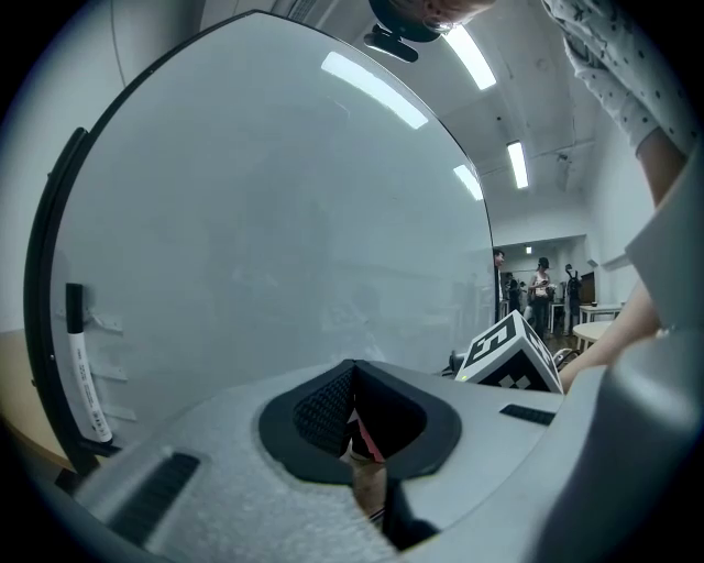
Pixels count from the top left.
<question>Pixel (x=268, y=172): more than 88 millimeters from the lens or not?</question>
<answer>yes</answer>
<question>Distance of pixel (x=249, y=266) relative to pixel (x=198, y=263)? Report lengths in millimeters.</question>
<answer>approximately 43 millimeters</answer>
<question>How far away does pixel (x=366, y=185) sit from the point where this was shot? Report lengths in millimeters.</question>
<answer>approximately 218 millimeters</answer>
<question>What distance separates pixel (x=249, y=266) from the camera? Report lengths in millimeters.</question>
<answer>approximately 131 millimeters</answer>
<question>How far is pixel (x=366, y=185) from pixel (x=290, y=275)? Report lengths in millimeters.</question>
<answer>approximately 166 millimeters</answer>
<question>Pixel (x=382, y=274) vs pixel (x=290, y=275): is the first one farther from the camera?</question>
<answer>yes</answer>
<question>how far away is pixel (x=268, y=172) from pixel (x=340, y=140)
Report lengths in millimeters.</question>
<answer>approximately 124 millimeters</answer>
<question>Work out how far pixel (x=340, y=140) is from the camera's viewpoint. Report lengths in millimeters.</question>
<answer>approximately 195 millimeters</answer>
